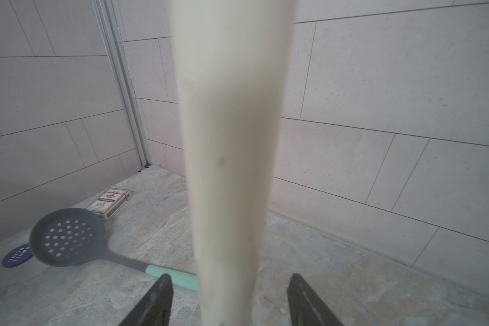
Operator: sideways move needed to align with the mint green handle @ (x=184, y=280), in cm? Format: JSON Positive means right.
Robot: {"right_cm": -7.3}
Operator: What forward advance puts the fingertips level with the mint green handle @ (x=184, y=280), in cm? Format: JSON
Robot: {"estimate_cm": 13.7}
